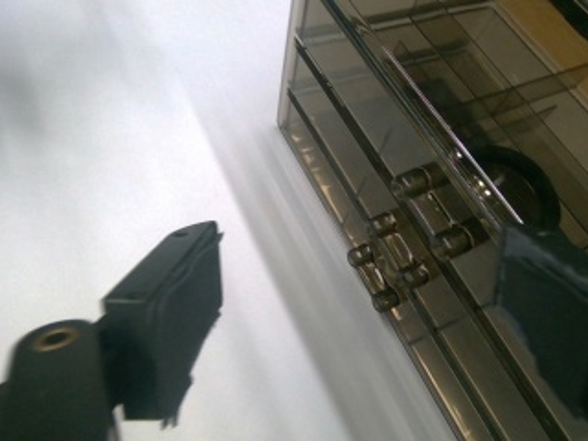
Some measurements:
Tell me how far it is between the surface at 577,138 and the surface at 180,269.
approx. 8.9 inches
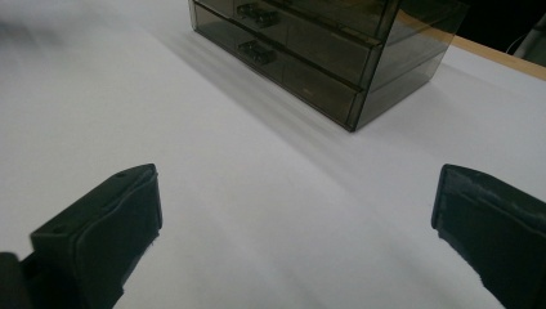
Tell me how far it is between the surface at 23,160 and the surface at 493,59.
approx. 19.8 inches
